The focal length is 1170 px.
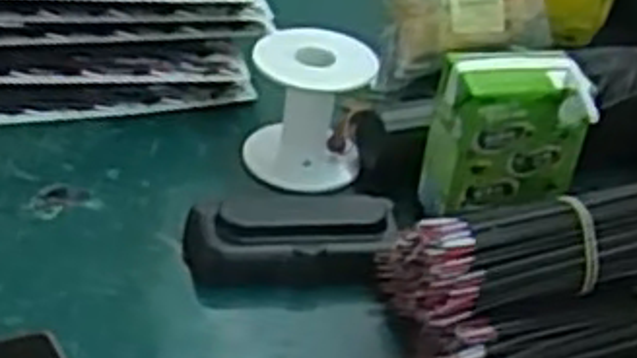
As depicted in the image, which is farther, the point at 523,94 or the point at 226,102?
the point at 226,102

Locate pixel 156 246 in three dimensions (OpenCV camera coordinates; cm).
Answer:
(-8.0, 3.3, 57.1)

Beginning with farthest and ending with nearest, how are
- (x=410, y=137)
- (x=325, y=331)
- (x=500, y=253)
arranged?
(x=410, y=137)
(x=325, y=331)
(x=500, y=253)

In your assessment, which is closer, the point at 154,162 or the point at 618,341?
the point at 618,341

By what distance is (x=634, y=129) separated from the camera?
0.664 meters

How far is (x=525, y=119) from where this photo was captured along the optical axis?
563 mm

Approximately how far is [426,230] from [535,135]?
0.115m

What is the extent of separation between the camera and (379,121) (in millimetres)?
620

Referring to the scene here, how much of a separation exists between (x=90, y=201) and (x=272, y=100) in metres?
0.131

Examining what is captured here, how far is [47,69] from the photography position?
0.658m

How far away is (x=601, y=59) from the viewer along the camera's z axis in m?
0.647

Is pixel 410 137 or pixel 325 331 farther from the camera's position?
pixel 410 137

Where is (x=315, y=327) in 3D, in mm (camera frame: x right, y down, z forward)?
(-1, 70, 553)

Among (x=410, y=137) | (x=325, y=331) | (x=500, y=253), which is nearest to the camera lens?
(x=500, y=253)

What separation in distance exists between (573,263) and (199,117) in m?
0.258

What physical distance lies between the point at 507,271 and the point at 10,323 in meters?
0.217

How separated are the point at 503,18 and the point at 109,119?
9.48 inches

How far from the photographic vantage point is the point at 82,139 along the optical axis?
64.7cm

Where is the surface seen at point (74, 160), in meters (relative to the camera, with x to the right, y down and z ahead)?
(-0.132, -0.010, 0.627)

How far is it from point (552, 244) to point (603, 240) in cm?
2.2

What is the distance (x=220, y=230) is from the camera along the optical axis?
0.555 meters

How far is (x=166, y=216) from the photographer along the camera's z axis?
0.589 metres

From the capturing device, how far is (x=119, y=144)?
644 mm
